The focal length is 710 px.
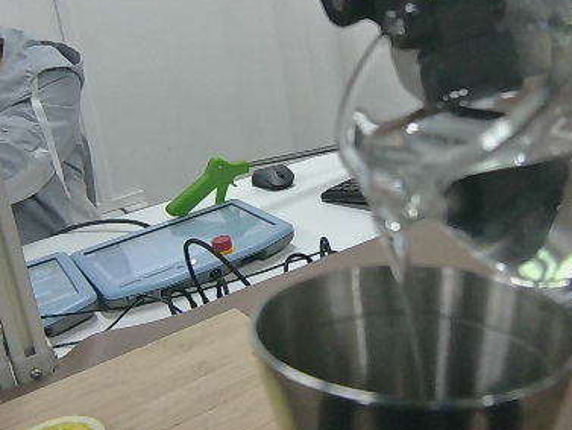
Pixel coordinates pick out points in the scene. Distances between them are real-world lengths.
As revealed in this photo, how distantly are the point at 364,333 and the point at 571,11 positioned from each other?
12.1 cm

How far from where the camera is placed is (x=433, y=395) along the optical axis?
19.7 centimetres

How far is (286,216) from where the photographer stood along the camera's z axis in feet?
4.089

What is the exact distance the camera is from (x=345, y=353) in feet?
0.675

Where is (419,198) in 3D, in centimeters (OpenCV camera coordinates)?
(2.7, -0.3, 14.1)

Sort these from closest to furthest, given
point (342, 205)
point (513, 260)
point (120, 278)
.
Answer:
point (513, 260) < point (120, 278) < point (342, 205)

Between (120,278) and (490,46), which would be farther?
(120,278)

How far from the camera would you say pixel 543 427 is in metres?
0.155

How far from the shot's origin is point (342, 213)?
47.91 inches

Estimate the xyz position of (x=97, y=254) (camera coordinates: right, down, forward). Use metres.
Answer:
(-0.292, 0.060, 1.135)

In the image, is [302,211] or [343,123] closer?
[343,123]

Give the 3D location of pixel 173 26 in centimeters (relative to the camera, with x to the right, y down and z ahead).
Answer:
(-42.8, -71.9, 269.1)

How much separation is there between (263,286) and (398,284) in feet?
1.792

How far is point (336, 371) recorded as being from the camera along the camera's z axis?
20.2cm

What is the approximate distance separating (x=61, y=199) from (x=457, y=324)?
1274 millimetres

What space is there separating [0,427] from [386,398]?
0.481 metres

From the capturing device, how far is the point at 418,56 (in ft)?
0.430

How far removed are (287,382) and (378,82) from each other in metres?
0.069

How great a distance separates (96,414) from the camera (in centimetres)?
54.8

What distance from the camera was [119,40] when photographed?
8.534 feet

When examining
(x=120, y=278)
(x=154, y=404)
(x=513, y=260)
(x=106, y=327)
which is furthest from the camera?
(x=120, y=278)

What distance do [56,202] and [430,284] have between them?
125.6 cm

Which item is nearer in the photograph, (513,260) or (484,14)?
(484,14)
